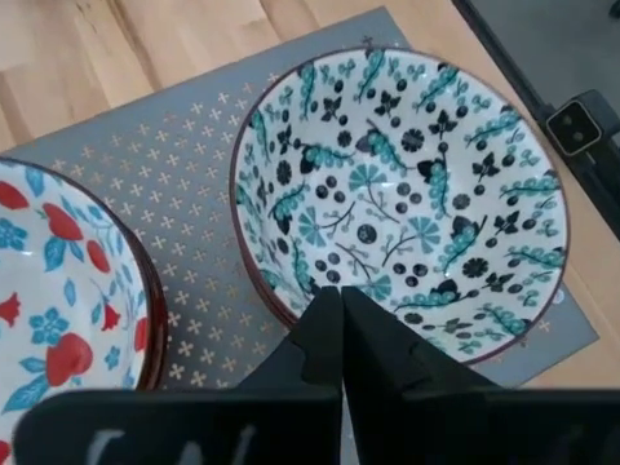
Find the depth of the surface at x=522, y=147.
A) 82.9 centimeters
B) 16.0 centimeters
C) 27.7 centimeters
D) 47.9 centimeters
B)
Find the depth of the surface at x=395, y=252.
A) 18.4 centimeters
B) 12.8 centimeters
A)
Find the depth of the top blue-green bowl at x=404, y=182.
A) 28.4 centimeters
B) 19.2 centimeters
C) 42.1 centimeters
B)
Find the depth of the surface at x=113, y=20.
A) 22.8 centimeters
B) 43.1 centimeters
B)
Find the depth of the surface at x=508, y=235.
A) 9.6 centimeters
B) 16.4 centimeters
B)
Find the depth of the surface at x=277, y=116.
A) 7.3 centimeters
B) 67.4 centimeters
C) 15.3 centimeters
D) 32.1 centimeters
C)
